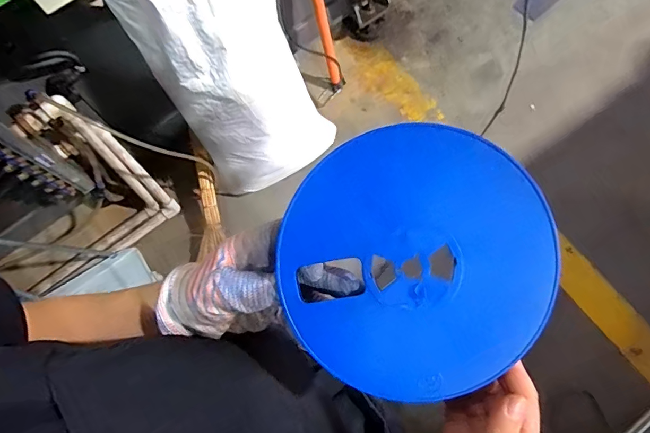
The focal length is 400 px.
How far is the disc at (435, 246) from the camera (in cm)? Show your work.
Opposite edges: (274, 262), (561, 262)
Real size ~ 18.2 cm
Size in the image = 561 - 274 = 287 px
Depth = focal length * real size / size in the image = 400 * 18.2 / 287 = 25.4 cm
